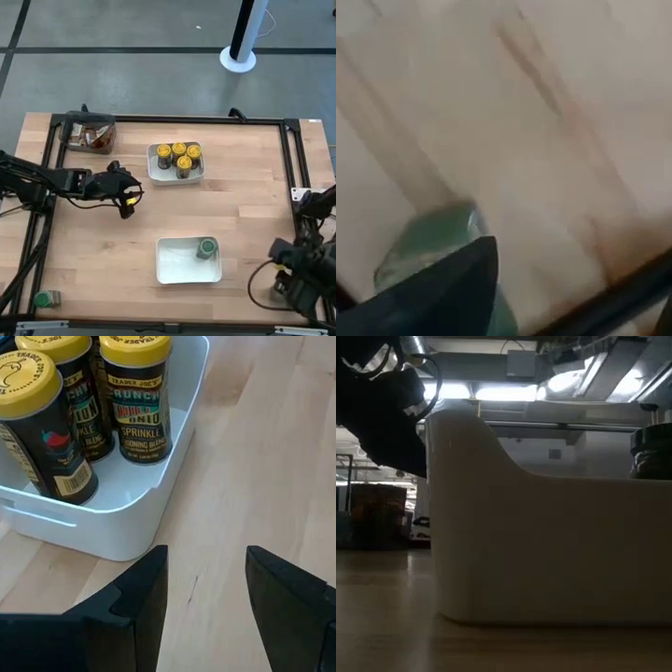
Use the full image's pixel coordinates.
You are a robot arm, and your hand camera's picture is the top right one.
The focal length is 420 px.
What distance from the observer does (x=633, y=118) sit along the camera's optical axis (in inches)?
10.26

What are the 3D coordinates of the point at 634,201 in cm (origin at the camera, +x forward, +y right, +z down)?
(27.4, 8.9, 2.3)

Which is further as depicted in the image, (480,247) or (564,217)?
(564,217)

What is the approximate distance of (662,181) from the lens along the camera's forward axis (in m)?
0.270

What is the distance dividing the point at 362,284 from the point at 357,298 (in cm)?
1.1

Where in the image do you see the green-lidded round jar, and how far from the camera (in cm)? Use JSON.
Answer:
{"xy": [439, 232], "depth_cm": 23.2}

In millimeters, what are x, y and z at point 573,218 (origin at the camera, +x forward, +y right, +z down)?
(277, 48, 34)

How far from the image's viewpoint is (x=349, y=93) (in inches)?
10.27

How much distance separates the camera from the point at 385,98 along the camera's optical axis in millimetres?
261

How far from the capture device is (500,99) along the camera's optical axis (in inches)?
10.22

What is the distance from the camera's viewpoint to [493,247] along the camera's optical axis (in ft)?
0.333

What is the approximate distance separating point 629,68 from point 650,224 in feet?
0.353

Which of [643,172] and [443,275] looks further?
[643,172]

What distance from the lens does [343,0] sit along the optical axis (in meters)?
0.249

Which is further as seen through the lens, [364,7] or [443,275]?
[364,7]

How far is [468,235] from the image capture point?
0.223 m

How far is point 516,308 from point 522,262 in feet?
0.118

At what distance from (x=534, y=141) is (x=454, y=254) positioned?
18.0 centimetres
